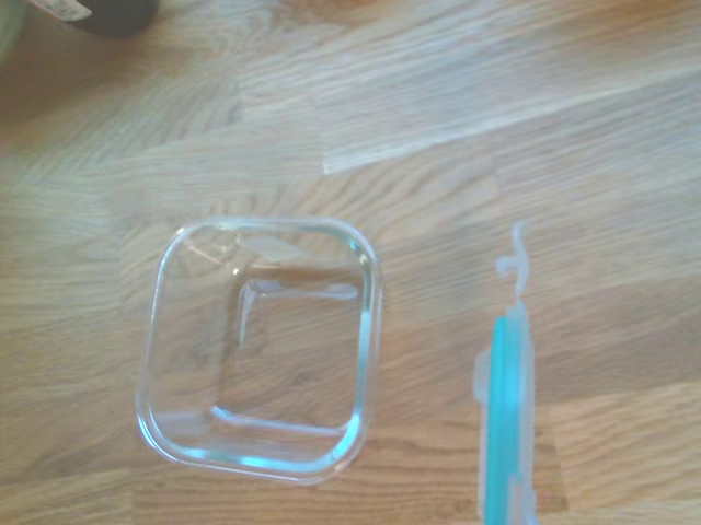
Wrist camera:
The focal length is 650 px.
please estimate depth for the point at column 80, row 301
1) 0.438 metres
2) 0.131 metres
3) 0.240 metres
1) 0.438 metres
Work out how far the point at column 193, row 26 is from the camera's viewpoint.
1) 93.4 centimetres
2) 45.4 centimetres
2) 45.4 centimetres
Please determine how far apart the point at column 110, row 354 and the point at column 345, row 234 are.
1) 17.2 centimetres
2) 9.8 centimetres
1) 17.2 centimetres
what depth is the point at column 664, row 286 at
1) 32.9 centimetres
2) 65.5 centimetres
1) 32.9 centimetres
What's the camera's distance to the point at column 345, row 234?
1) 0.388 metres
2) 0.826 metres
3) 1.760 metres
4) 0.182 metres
1) 0.388 metres
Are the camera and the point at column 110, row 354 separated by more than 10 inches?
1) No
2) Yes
2) Yes
